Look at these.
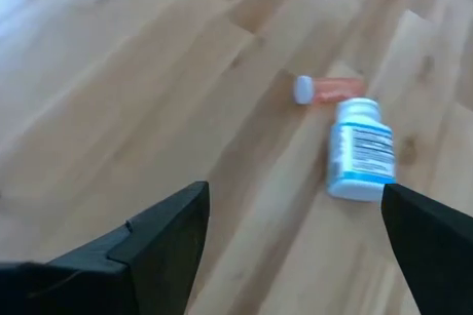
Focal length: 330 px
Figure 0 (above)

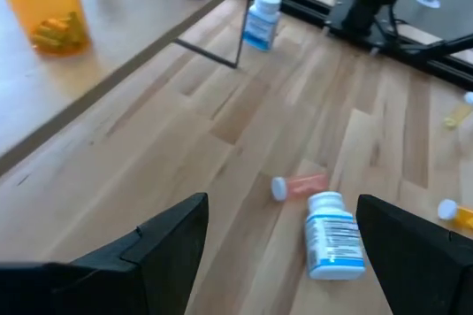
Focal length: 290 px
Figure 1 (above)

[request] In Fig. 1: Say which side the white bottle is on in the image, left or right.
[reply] right
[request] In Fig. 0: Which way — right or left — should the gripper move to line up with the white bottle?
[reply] right
